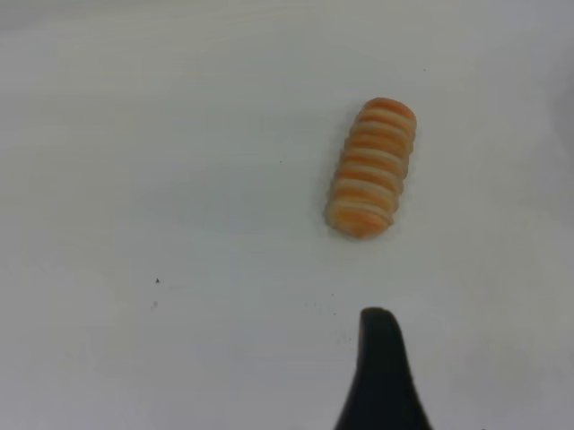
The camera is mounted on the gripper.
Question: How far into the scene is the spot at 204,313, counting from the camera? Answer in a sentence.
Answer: It's 47.4 centimetres away.

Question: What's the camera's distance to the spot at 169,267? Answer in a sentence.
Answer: It's 48.8 centimetres away.

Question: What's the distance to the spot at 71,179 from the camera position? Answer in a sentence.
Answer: The camera is 51.6 centimetres from the spot at 71,179.

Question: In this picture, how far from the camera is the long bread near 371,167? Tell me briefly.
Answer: Depth: 49.9 centimetres.

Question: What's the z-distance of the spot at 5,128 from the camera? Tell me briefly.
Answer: Close to 53.3 centimetres.

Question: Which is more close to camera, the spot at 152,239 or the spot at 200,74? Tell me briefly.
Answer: The spot at 152,239, I think.

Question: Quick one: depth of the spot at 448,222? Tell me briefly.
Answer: Roughly 52.6 centimetres.

